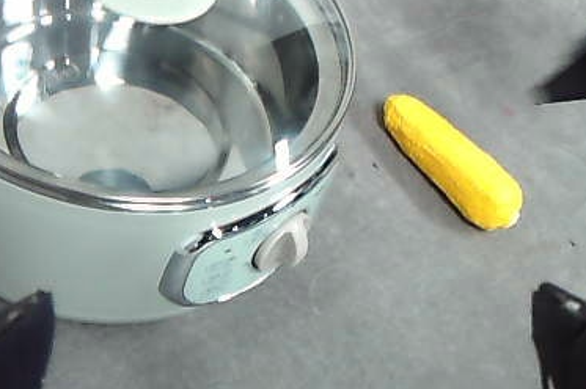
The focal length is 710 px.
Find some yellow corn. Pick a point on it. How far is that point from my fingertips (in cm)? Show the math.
Where the fingertips would meet: at (293, 310), depth ≈ 13.3 cm
Yellow corn: at (479, 189), depth ≈ 51.6 cm
Ahead = object depth - fingertip depth = 51.6 - 13.3 = 38.3 cm
Right of the fingertips ≈ 13.4 cm
Down from the fingertips ≈ -1.1 cm
Total distance = √(ahead² + right² + down²) = √(38.3² + 13.4² + (-1.1)²) = 40.6 cm
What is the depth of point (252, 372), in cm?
42.3
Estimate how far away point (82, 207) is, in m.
0.304
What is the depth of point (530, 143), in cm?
60.9
